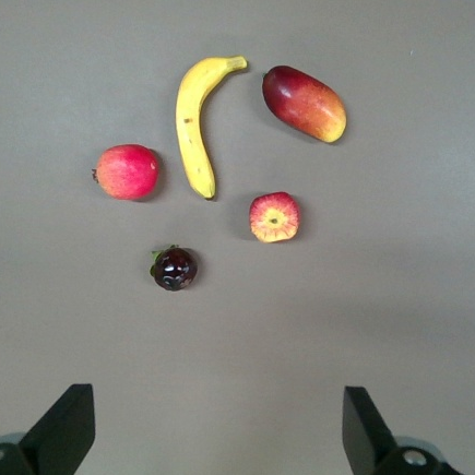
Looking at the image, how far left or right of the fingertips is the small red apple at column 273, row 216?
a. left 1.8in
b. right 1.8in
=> b
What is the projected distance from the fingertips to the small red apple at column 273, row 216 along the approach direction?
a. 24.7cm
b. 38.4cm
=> b
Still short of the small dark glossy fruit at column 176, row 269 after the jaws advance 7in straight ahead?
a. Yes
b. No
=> a
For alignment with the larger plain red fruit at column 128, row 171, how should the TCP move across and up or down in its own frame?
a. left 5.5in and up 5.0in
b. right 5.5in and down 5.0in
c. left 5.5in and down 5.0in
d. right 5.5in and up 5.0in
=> a
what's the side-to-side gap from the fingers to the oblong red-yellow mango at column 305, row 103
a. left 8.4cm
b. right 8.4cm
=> b
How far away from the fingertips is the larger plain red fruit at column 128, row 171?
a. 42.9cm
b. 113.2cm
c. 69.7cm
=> a
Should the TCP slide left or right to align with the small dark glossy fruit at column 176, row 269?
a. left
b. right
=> a
